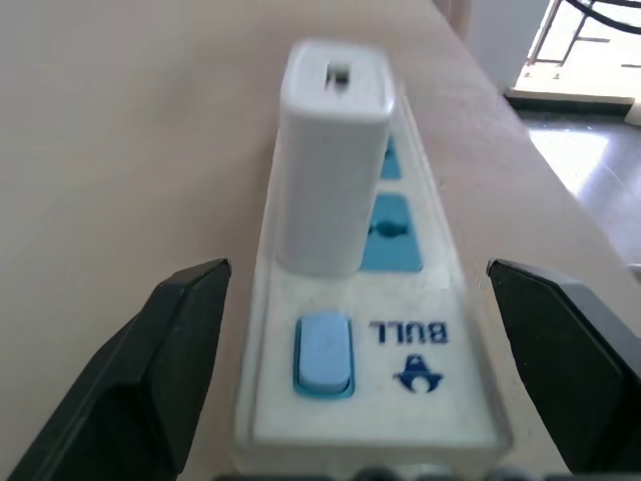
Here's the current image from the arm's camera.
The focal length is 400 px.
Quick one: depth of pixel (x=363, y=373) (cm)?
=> 9.1 cm
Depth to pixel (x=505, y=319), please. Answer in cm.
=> 9.4 cm
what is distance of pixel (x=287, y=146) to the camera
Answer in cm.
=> 9.3 cm
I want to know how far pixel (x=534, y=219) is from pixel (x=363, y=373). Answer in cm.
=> 12.7 cm
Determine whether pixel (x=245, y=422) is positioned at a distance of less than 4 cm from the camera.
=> No
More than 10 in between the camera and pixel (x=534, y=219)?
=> No
